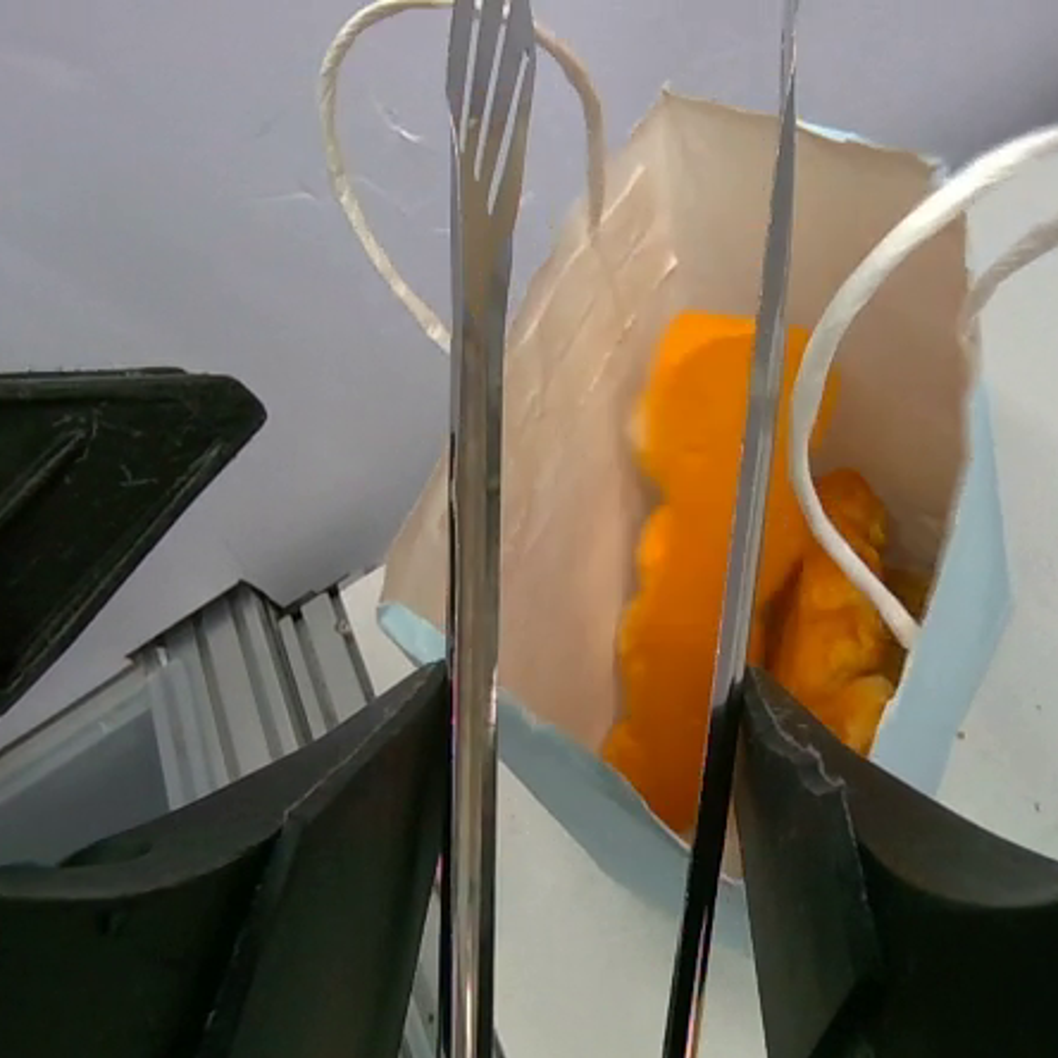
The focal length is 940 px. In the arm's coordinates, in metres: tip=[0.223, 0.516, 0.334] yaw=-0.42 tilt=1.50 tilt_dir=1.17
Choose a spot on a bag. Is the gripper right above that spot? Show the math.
Bag: pixel (670, 244)
Going straight down, the gripper lands at: (851, 1025)
Gap right in the image: about -0.003 m
Gap up in the image: about 0.213 m
Image right, in the arm's axes = (cos(yaw), sin(yaw)) = (cos(-0.42), sin(-0.42)) = (0.913, -0.408)
Image up, in the arm's axes = (-sin(yaw), cos(yaw)) = (0.408, 0.913)
Move = gap right * image right + gap up * image up = -0.003 * (0.913, -0.408) + 0.213 * (0.408, 0.913) = (0.084, 0.196) m
Target = tip + move = (0.223, 0.516) + (0.084, 0.196) = (0.307, 0.712) m
Length of the move = sqrt(0.084^2 + 0.196^2) = 0.213 m
Lined up (within 0.02 m)? 0.213 >= 0.02, so no
